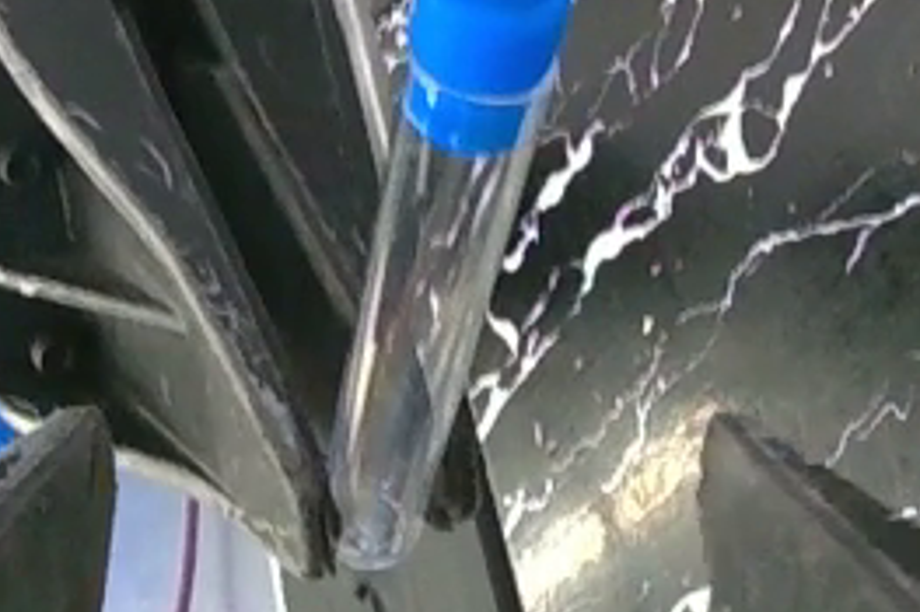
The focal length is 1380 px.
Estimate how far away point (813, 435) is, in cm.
31.4
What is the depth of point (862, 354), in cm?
30.6
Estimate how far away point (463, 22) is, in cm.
10.8
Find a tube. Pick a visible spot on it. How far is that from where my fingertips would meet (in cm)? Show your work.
Where the fingertips would meet: at (403, 435), depth ≈ 14.9 cm
Tube: at (418, 292), depth ≈ 12.9 cm
Forward = object depth - fingertip depth = 12.9 - 14.9 = -2.0 cm
Right of the fingertips ≈ 0.2 cm
Down from the fingertips ≈ -1.6 cm
Distance = √(forward² + right² + down²) = √((-2.0)² + 0.2² + (-1.6)²) = 2.6 cm
